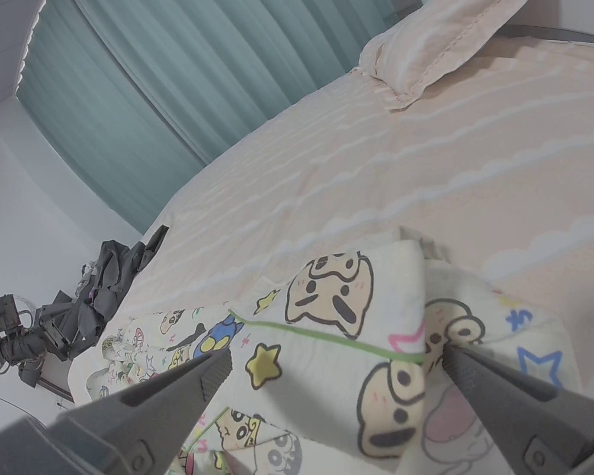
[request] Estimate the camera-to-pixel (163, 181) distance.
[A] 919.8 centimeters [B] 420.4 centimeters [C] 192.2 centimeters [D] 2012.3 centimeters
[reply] [C] 192.2 centimeters
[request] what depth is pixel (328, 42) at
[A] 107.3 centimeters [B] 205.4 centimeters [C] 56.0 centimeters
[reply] [A] 107.3 centimeters
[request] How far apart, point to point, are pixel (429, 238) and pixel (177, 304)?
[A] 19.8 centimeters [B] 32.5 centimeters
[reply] [B] 32.5 centimeters
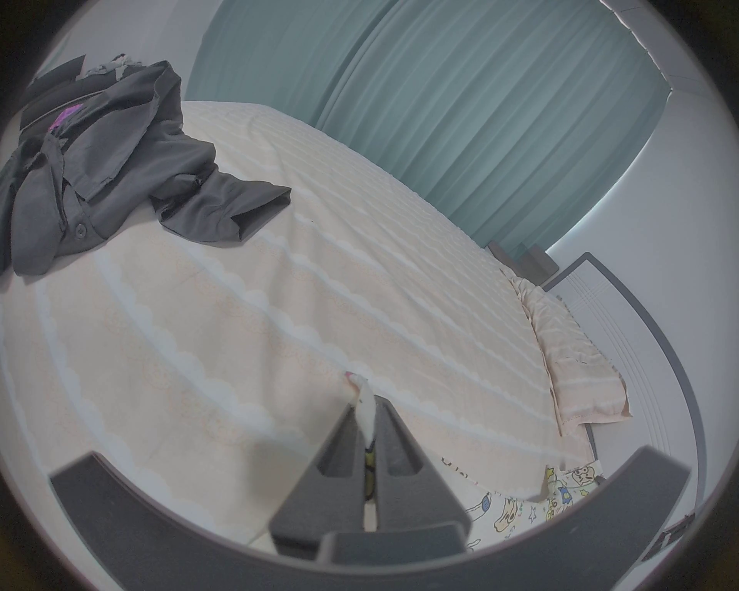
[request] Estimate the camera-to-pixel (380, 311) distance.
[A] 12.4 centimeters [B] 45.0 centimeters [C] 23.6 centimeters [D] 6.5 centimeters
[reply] [C] 23.6 centimeters
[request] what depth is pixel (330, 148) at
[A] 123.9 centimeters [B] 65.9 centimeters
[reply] [B] 65.9 centimeters
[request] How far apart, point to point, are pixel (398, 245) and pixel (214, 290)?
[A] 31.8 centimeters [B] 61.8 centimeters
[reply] [A] 31.8 centimeters
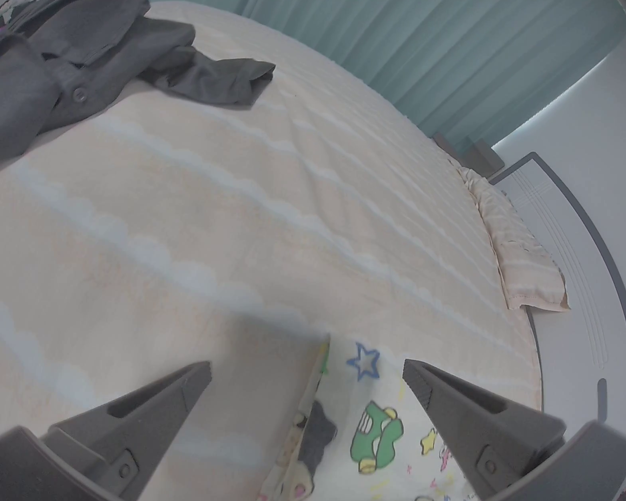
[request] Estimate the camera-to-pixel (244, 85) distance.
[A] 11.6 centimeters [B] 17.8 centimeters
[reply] [B] 17.8 centimeters
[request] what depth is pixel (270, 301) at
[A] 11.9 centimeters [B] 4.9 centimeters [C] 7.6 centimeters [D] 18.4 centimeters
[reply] [A] 11.9 centimeters
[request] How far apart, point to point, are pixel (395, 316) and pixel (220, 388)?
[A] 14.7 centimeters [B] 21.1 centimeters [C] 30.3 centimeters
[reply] [A] 14.7 centimeters
